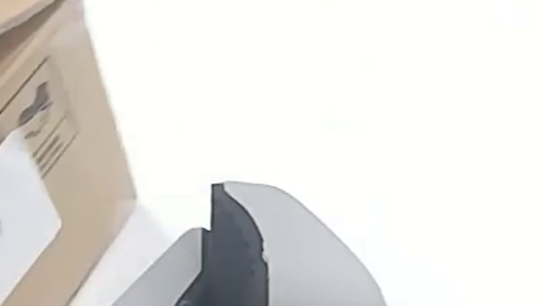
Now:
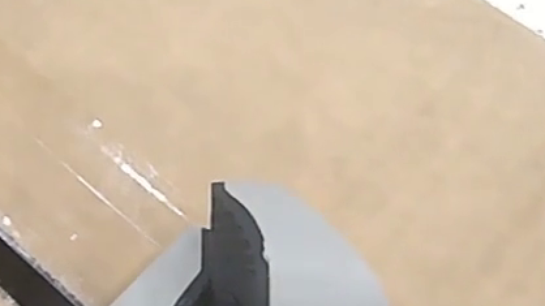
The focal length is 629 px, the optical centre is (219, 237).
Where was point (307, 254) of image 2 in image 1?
moved
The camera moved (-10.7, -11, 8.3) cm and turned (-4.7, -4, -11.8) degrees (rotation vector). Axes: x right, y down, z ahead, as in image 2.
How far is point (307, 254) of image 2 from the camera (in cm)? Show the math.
In image 1: it moved, so can't triangulate
Depth ≈ 9.9 cm
